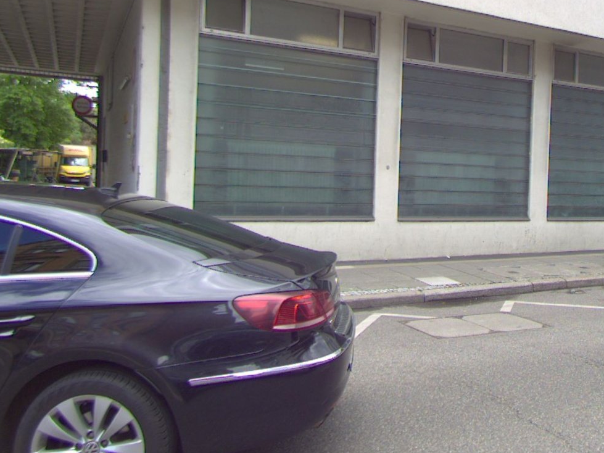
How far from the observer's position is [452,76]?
10613 mm

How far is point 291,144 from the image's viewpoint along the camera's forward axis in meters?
9.93

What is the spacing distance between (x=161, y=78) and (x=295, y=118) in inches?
81.5

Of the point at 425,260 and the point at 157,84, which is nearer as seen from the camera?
the point at 157,84

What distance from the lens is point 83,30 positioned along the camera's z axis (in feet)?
45.8

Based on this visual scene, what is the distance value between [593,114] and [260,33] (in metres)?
7.20

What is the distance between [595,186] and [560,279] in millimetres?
4420

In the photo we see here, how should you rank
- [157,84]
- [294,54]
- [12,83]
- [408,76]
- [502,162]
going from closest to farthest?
[157,84] → [294,54] → [408,76] → [502,162] → [12,83]

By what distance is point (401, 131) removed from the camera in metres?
10.4

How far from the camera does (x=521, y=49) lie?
1132cm

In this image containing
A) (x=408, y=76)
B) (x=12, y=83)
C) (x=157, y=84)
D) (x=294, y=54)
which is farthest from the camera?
(x=12, y=83)

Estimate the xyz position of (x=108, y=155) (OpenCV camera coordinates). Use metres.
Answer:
(-4.23, -1.55, 14.46)

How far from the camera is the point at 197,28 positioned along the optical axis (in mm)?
9081

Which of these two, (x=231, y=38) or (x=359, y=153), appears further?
(x=359, y=153)

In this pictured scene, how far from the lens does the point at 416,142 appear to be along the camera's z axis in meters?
10.5

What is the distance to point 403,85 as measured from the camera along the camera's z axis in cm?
1034

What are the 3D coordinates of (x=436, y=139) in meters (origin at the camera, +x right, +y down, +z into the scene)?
(2.40, -1.49, 10.59)

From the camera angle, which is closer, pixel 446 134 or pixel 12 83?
pixel 446 134

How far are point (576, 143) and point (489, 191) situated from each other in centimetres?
233

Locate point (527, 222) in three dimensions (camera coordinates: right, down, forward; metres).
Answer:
(4.41, -0.06, 11.39)

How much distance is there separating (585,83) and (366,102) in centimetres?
509

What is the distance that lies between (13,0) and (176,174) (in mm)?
5140

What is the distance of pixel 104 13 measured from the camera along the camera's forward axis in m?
12.0
